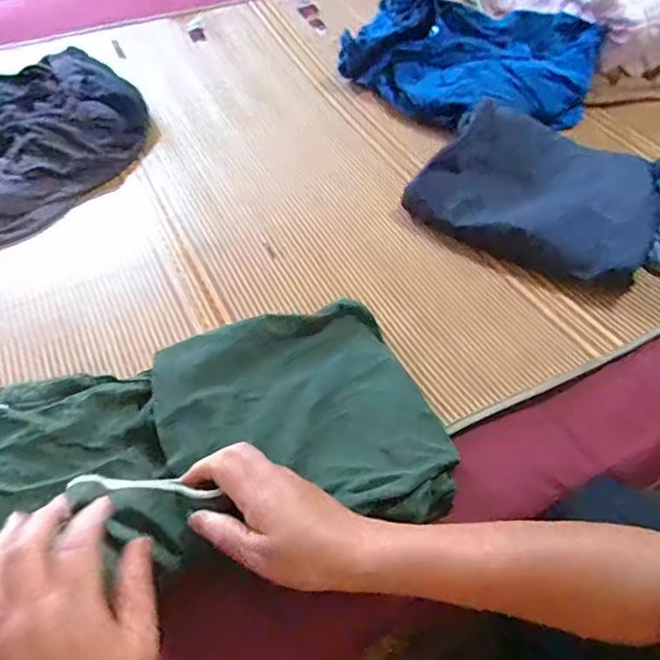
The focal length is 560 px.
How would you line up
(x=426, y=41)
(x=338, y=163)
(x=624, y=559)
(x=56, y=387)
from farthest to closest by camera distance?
1. (x=426, y=41)
2. (x=338, y=163)
3. (x=56, y=387)
4. (x=624, y=559)

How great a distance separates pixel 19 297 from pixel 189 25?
671 millimetres

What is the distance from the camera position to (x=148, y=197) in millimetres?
762

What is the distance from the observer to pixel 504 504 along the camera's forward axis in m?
0.492

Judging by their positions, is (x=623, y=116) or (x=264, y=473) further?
(x=623, y=116)

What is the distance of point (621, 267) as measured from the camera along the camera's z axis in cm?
64.6

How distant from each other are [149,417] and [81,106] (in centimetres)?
53.0

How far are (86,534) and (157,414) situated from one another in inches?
6.44

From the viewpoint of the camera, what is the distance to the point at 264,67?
100.3 cm

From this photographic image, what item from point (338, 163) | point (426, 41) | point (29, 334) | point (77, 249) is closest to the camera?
point (29, 334)

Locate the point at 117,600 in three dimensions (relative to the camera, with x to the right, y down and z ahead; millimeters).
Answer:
(-131, 167, 343)

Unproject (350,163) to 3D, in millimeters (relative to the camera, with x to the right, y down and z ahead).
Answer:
(31, -240, 831)

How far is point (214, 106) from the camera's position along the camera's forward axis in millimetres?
923

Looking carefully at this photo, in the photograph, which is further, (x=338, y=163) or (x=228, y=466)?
(x=338, y=163)

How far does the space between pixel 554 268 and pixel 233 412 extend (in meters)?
0.406

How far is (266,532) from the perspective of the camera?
1.256 feet

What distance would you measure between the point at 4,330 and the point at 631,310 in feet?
2.237

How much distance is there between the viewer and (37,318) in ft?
2.060

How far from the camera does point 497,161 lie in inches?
28.62

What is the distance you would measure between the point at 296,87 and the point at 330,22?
235 millimetres

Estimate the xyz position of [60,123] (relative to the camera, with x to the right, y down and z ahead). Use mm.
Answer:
(-366, -280, 795)

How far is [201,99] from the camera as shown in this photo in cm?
93.9

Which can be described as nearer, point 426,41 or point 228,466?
point 228,466
